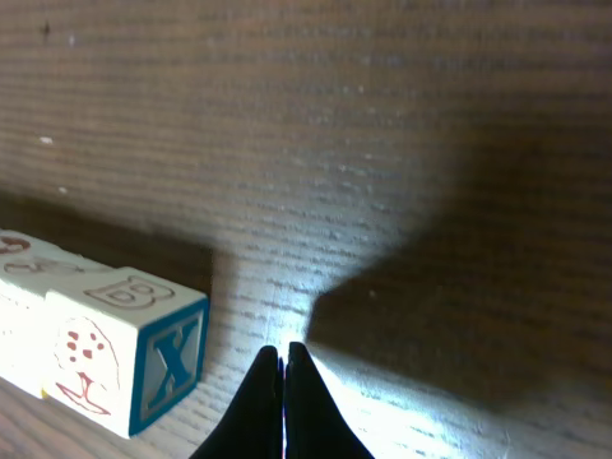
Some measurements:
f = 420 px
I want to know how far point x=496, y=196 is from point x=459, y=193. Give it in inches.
0.3 inches
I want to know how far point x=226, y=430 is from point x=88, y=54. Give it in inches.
4.6 inches
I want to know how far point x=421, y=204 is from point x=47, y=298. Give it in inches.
3.6 inches
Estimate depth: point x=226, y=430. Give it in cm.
5.9 centimeters
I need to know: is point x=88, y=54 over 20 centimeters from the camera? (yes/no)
no
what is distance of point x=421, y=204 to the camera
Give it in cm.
9.3 centimeters
